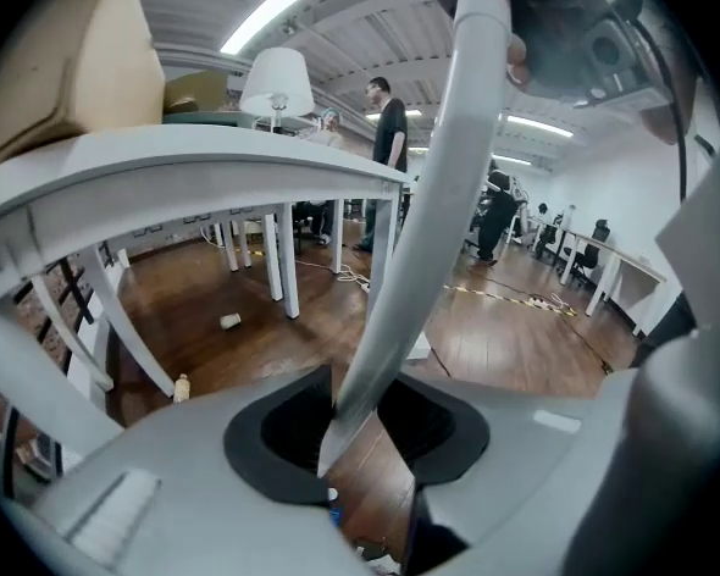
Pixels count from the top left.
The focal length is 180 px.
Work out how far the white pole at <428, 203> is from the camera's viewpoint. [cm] 5.5 cm.
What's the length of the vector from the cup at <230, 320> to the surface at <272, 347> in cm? Just about 31.1 cm.
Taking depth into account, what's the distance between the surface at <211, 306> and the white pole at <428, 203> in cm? I'd say 140.1 cm.
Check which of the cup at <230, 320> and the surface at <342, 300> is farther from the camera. My answer is the surface at <342, 300>.
